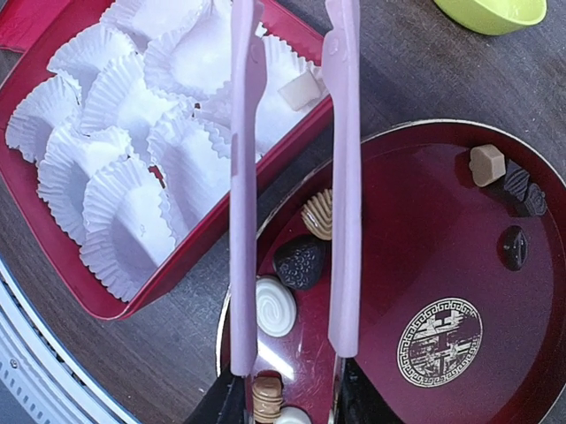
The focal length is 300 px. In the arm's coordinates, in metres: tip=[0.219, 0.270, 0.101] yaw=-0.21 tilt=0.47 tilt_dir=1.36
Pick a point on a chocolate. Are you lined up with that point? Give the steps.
Chocolate: at (297, 260)
Spot straight below the gripper: (292, 310)
Gap right in the picture ≈ 0.004 m
Gap up in the picture ≈ 0.030 m
Picture right, in the arm's axes = (cos(yaw), sin(yaw)) = (cos(-0.21), sin(-0.21)) = (0.978, -0.208)
Picture up, in the arm's axes = (-sin(yaw), cos(yaw)) = (0.208, 0.978)
Move = gap right × picture right + gap up × picture up = 0.004 × (0.978, -0.208) + 0.030 × (0.208, 0.978) = (0.010, 0.029) m
Goal = tip + move = (0.219, 0.270) + (0.010, 0.029) = (0.229, 0.299) m
Distance to move = √(0.010² + 0.029²) = 0.031 m
Lined up (within 0.02 m)? 0.031 ≥ 0.02, so no
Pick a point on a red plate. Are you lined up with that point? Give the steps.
Red plate: at (484, 344)
Spot straight below the gripper: (292, 310)
Gap right in the picture ≈ 0.146 m
Gap up in the picture ≈ -0.047 m
Picture right, in the arm's axes = (cos(yaw), sin(yaw)) = (cos(-0.21), sin(-0.21)) = (0.978, -0.208)
Picture up, in the arm's axes = (-sin(yaw), cos(yaw)) = (0.208, 0.978)
Move = gap right × picture right + gap up × picture up = 0.146 × (0.978, -0.208) + (-0.047) × (0.208, 0.978) = (0.133, -0.076) m
Goal = tip + move = (0.219, 0.270) + (0.133, -0.076) = (0.352, 0.194) m
Distance to move = √(0.133² + (-0.076)²) = 0.153 m
Lined up (within 0.02 m)? 0.153 ≥ 0.02, so no
